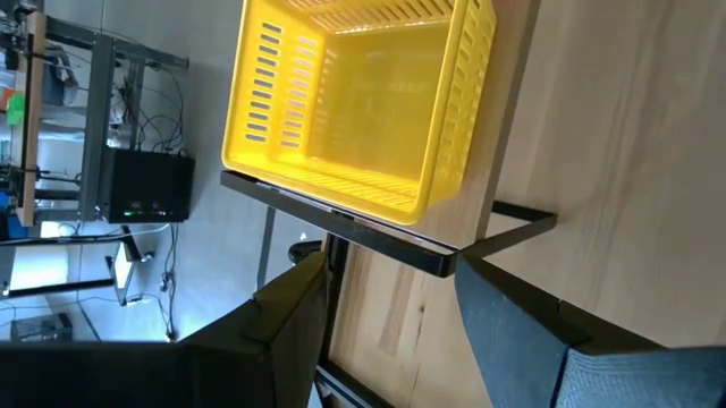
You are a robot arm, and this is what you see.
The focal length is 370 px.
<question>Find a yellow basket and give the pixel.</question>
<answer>column 363, row 102</answer>
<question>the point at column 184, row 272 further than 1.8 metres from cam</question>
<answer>Yes</answer>
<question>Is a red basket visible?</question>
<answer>No</answer>
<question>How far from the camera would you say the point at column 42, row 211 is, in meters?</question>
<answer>2.5 metres</answer>
